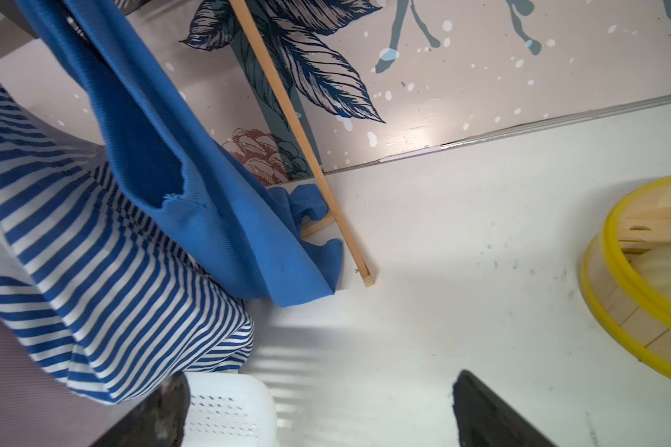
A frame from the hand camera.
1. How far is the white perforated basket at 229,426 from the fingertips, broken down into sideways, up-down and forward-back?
You'd move 89 mm to the left, 186 mm down and 90 mm forward.
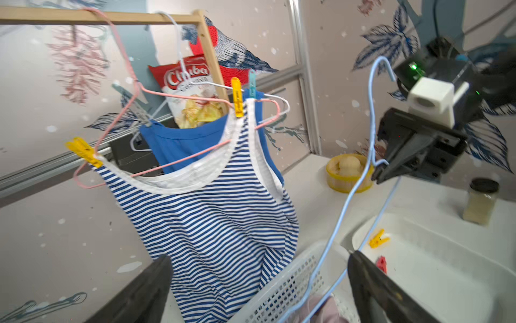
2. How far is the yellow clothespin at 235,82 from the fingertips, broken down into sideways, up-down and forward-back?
You'd move 32 mm to the left, 60 mm up and 227 mm forward.
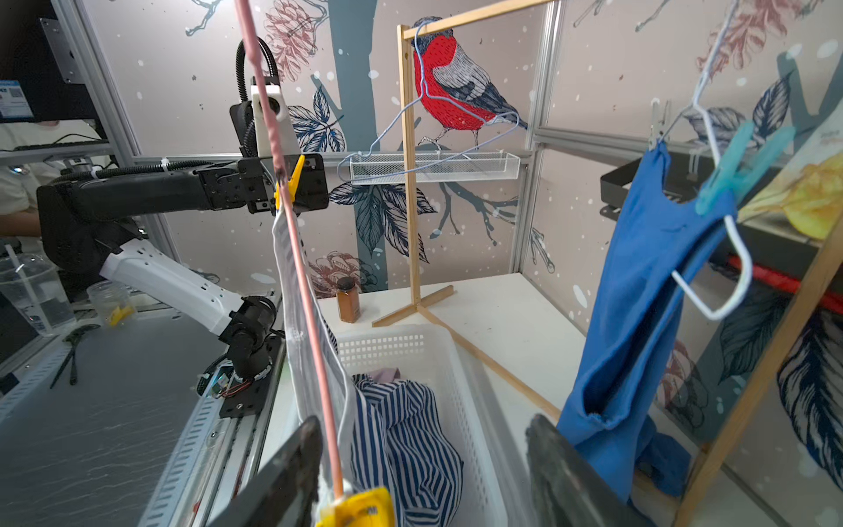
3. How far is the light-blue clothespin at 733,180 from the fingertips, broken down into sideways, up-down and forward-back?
You'd move 193 mm to the right, 47 mm up and 125 mm forward.
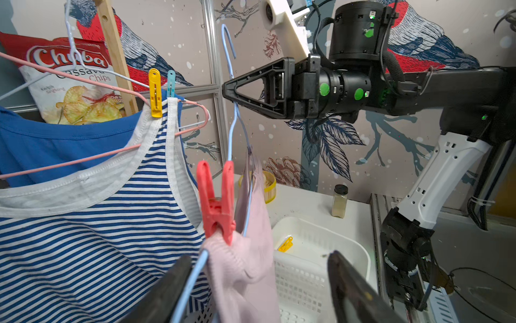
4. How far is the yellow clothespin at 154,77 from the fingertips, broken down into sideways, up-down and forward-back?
You'd move 128 mm to the left, 69 mm up and 183 mm forward.
